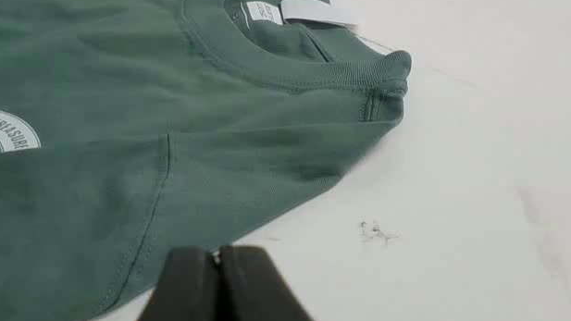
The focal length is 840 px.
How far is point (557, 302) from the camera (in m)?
0.314
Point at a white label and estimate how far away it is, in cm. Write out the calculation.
Location: (298, 8)
Edges: (280, 6), (349, 15)
Span in the image = sqrt((349 - 280)^2 + (15 - 6)^2) = 70 px
Real span ≈ 4.1 cm
Depth = focal length * real span / span in the image = 840 * 4.1 / 70 = 49.2 cm
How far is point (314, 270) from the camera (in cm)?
32.5
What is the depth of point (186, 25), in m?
0.477
